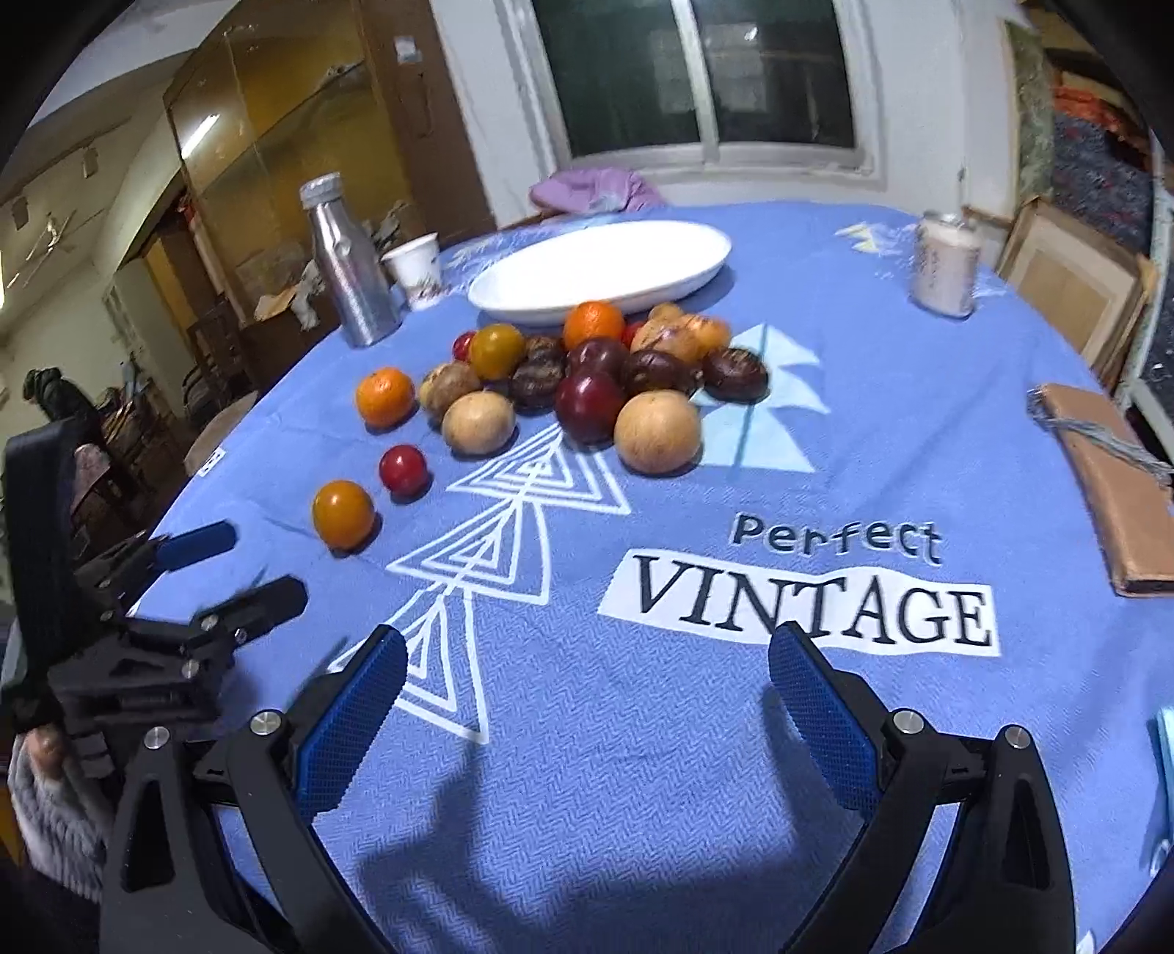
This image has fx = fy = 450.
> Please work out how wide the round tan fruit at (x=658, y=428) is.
Around 1.7 inches across.
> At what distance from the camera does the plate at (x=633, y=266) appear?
It's 16.9 inches away.
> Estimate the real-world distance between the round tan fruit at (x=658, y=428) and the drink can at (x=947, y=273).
It's about 12.5 inches.
